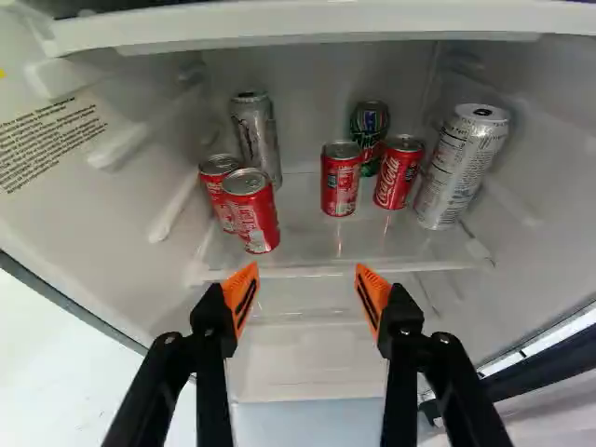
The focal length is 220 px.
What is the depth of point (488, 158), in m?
0.244
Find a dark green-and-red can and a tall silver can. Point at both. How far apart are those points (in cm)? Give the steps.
Dark green-and-red can: at (369, 118), depth ≈ 35.7 cm
Tall silver can: at (251, 107), depth ≈ 30.8 cm
Gap across the image ≈ 17.7 cm
Depth gap = 35.7 − 30.8 = 4.9 cm
Straight-line distance = √(gap across the image² + depth gap²) = √(17.7² + 4.9²) = 18.4 cm
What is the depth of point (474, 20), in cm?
12.5
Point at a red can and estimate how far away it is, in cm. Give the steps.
Position in the image: (402, 149)
Edge pixels: (393, 208), (404, 135)
Apparent size = √((404 − 393)² + (208 − 135)²) = 74 px
True size ≈ 10.9 cm
Distance from the camera = focal length × true size ÷ apparent size = 220 × 10.9 ÷ 74 = 32.4 cm
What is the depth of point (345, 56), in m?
0.343
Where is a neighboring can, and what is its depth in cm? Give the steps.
Position in the image: (472, 135)
Edge pixels: (434, 151), (482, 178)
Apparent size = √((482 − 434)² + (178 − 151)²) = 55 px
True size ≈ 6.3 cm
Distance from the camera = focal length × true size ÷ apparent size = 220 × 6.3 ÷ 55 = 25.2 cm
